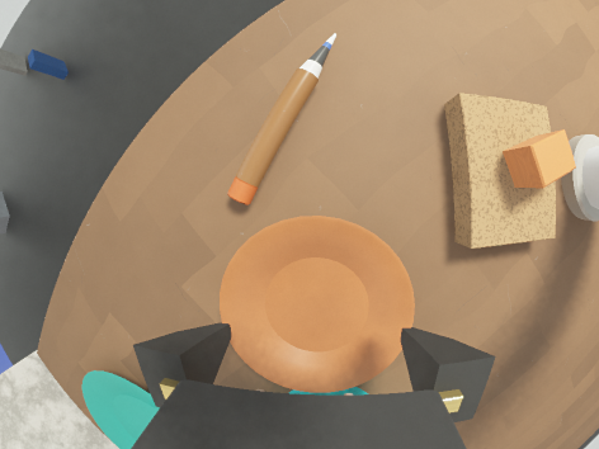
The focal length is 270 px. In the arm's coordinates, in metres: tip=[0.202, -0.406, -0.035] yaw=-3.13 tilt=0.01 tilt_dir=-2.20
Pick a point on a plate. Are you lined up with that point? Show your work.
Plate: at (316, 303)
Spot straight below the gripper: (318, 303)
Offset right in the picture ~ -0.001 m
Offset up in the picture ~ -0.001 m
Picture right, in the arm's axes = (cos(yaw), sin(yaw)) = (cos(-3.13), sin(-3.13)) = (-1.000, -0.012)
Picture up, in the arm's axes = (-sin(yaw), cos(yaw)) = (0.012, -1.000)
Move = offset right * picture right + offset up * picture up = -0.001 * (-1.000, -0.012) + (-0.001) * (0.012, -1.000) = (0.001, 0.001) m
New position = tip + move = (0.202, -0.406) + (0.001, 0.001) = (0.203, -0.405) m
Distance to move = sqrt(0.001**2 + 0.001**2) = 0.001 m
Lined up (within 0.02 m)? 0.001 < 0.02, so yes
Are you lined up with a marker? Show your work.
Marker: at (278, 126)
Spot straight below the gripper: (318, 303)
Offset right in the picture ~ -0.026 m
Offset up in the picture ~ 0.130 m
Picture right, in the arm's axes = (cos(yaw), sin(yaw)) = (cos(-3.13), sin(-3.13)) = (-1.000, -0.012)
Picture up, in the arm's axes = (-sin(yaw), cos(yaw)) = (0.012, -1.000)
Move = offset right * picture right + offset up * picture up = -0.026 * (-1.000, -0.012) + 0.130 * (0.012, -1.000) = (0.028, -0.130) m
New position = tip + move = (0.202, -0.406) + (0.028, -0.130) = (0.230, -0.536) m
Distance to move = sqrt(0.028**2 + (-0.130)**2) = 0.133 m
Lined up (within 0.02 m)? 0.133 >= 0.02, so no
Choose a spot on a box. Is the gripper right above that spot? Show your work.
Box: at (489, 173)
Spot straight below the gripper: (318, 303)
Offset right in the picture ~ 0.121 m
Offset up in the picture ~ 0.103 m
Picture right, in the arm's axes = (cos(yaw), sin(yaw)) = (cos(-3.13), sin(-3.13)) = (-1.000, -0.012)
Picture up, in the arm's axes = (-sin(yaw), cos(yaw)) = (0.012, -1.000)
Move = offset right * picture right + offset up * picture up = 0.121 * (-1.000, -0.012) + 0.103 * (0.012, -1.000) = (-0.120, -0.104) m
New position = tip + move = (0.202, -0.406) + (-0.120, -0.104) = (0.082, -0.510) m
Distance to move = sqrt((-0.120)**2 + (-0.104)**2) = 0.159 m
Lined up (within 0.02 m)? 0.159 >= 0.02, so no
